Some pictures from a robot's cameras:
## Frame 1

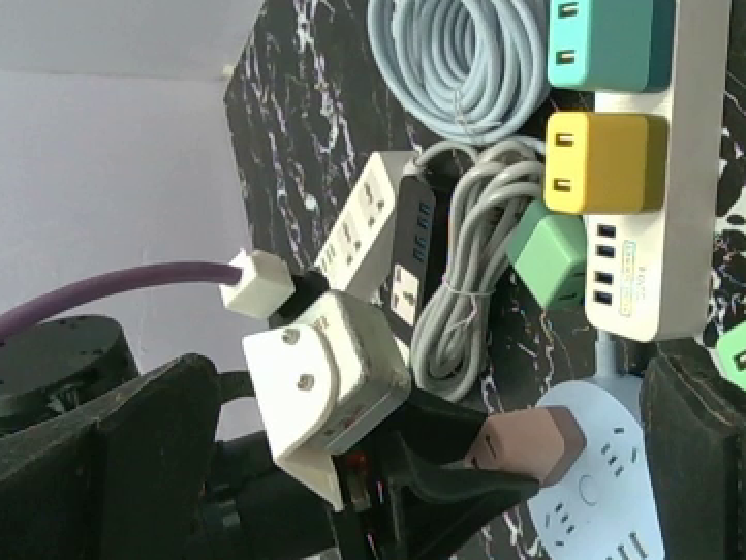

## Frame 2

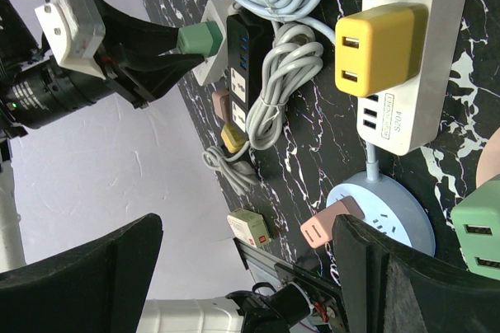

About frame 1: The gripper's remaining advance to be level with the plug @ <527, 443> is 10.2 cm.
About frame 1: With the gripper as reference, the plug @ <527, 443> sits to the right.
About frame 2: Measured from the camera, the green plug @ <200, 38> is 37.8 cm away.
